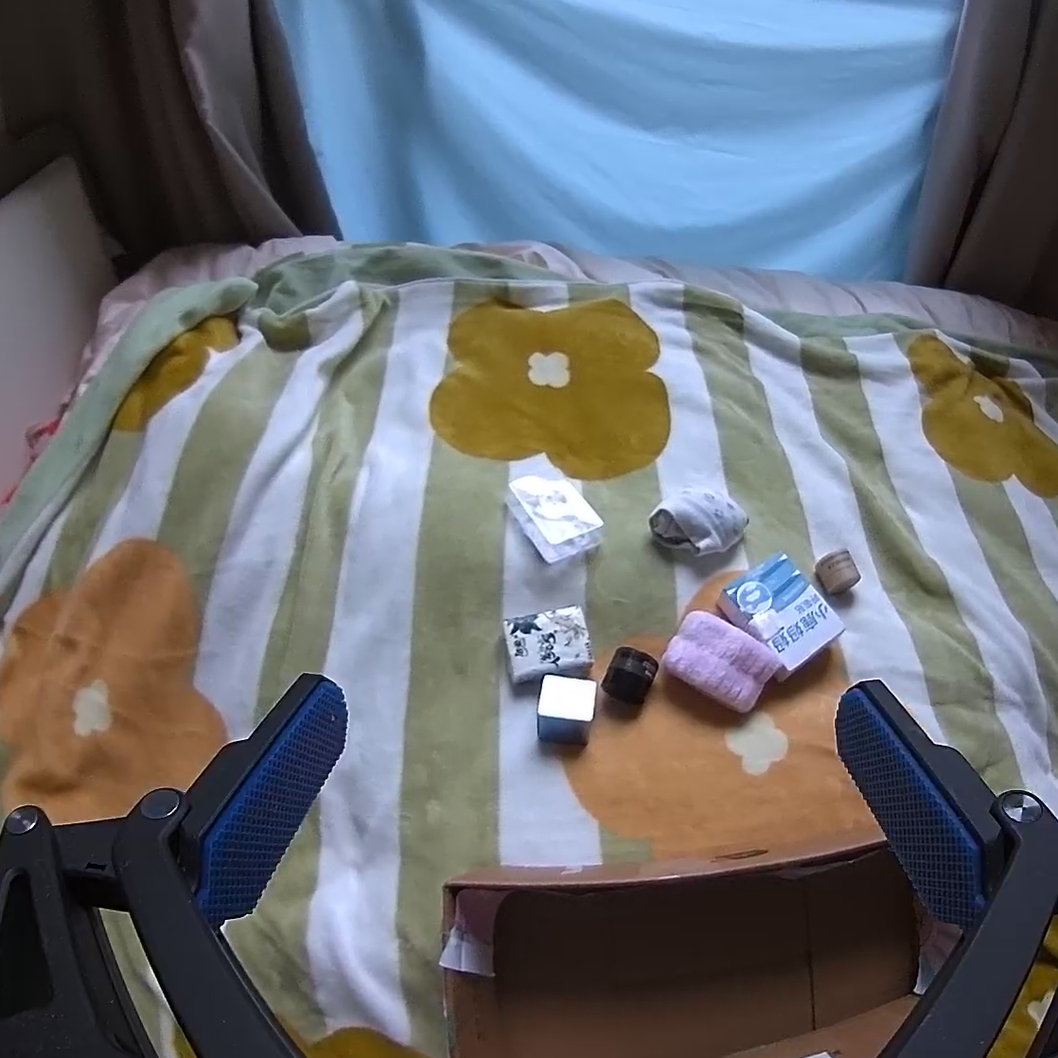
Shove the patterned tissue pack toward the pink towel roll: does it go right or left in this picture? right
Would it be wrong to say the pink towel roll is in the left half of the picture? yes
Sweeping your eyes across the image from right to left, which do you reach first, the black jar at (627, 674) or the tan jar at (837, 572)? the tan jar
To protect a centred gripper from the blue-white carton at (782, 620), on which side should a bumper pad go, left or right? right
